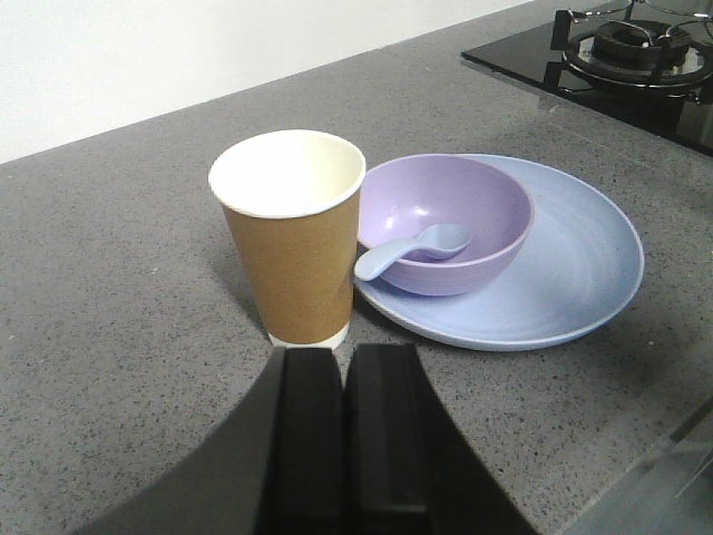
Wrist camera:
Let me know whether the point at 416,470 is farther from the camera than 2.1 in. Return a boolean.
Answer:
True
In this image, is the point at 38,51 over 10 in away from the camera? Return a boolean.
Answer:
True
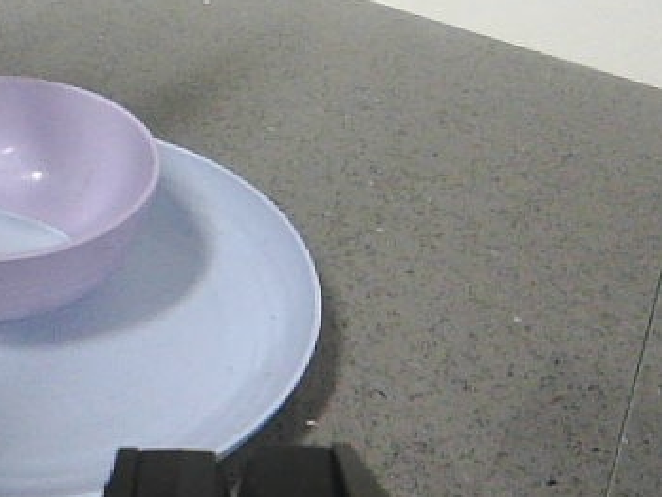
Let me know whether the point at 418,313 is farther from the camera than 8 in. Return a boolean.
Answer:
True
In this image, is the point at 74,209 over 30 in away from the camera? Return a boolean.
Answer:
False
